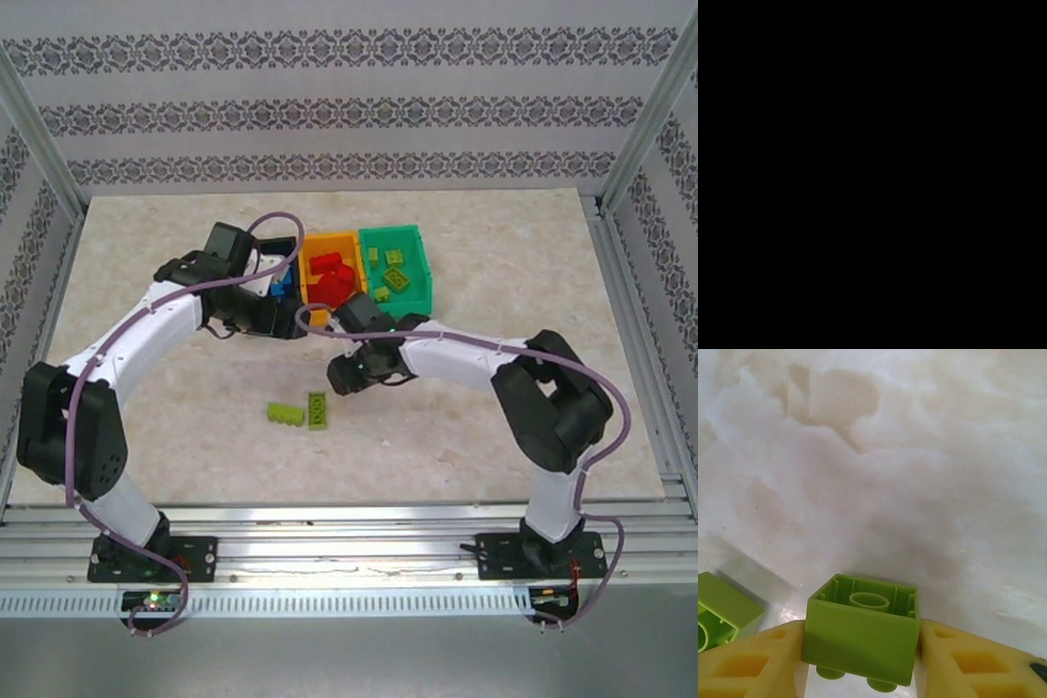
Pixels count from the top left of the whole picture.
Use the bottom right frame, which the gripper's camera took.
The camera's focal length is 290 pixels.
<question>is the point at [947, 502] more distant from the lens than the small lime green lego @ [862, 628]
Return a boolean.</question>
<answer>True</answer>
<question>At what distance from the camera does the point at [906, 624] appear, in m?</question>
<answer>0.078 m.</answer>
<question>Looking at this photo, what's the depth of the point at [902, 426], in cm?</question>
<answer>11.0 cm.</answer>
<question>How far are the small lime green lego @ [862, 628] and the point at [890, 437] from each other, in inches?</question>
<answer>2.8 in.</answer>
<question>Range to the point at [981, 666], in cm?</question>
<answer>7.2 cm.</answer>
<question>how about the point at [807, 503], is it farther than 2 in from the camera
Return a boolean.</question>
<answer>True</answer>
